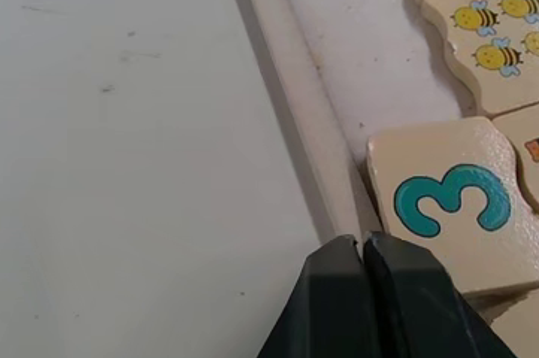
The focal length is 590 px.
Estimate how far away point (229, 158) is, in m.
0.123
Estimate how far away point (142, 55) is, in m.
0.138
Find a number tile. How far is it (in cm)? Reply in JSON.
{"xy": [444, 176], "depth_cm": 11.3}
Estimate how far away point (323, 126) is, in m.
0.123
